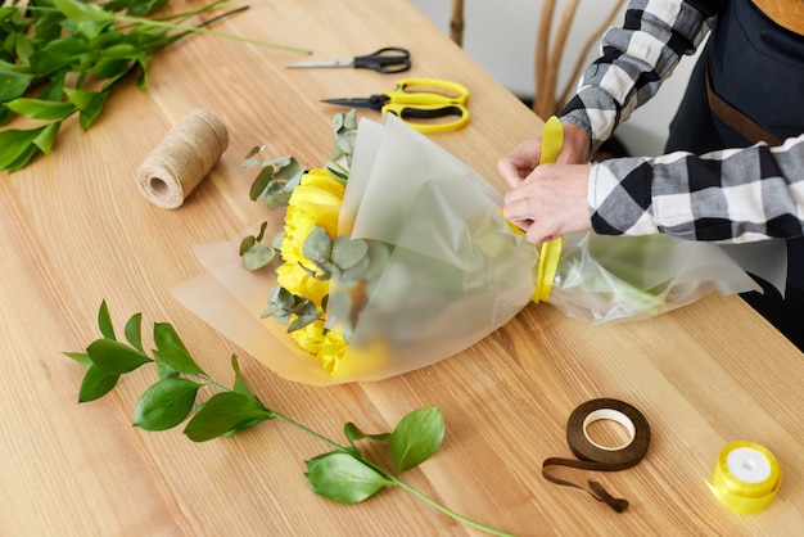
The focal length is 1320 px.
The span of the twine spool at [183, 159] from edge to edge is 0.07 m.
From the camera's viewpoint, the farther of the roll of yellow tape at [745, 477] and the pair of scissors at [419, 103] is the pair of scissors.
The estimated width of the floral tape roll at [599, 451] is 0.08 m.
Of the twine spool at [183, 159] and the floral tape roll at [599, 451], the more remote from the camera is the twine spool.
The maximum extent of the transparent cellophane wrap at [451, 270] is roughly 0.63 m.
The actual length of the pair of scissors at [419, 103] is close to 0.18 m.
